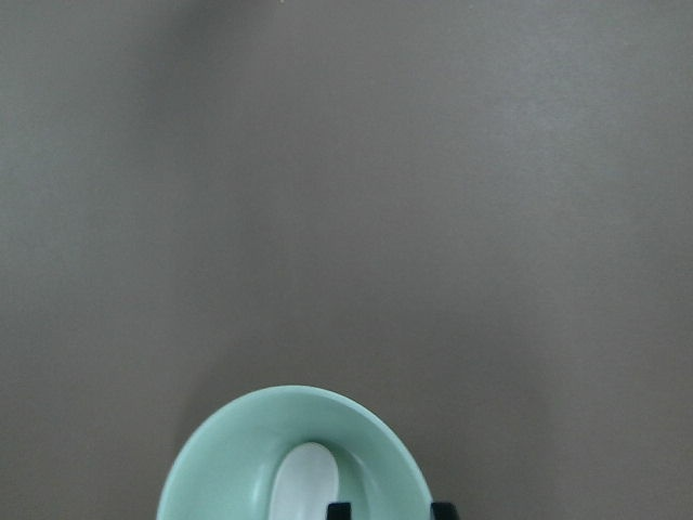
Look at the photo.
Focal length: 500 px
[request] Which is closer: the surface at column 400, row 49, the surface at column 500, row 226?
[reply] The surface at column 500, row 226.
[request] Distance from the surface at column 400, row 49 to the surface at column 16, row 17 in cm?
[reply] 35.2 centimetres.
[request] Tell me the distance from the viewpoint to the surface at column 328, row 372. Measure in cm.
[reply] 30.1 centimetres.
[request] Say which is more distant from the camera: the surface at column 591, row 127 or the surface at column 16, row 17.
[reply] The surface at column 16, row 17.
[request] What's the camera depth reading for the surface at column 458, row 293 in cm?
[reply] 29.7 centimetres.
[request] Give the 3D distance separating the surface at column 328, row 372 and the surface at column 458, row 293. Measure in cm.
[reply] 9.1 centimetres.
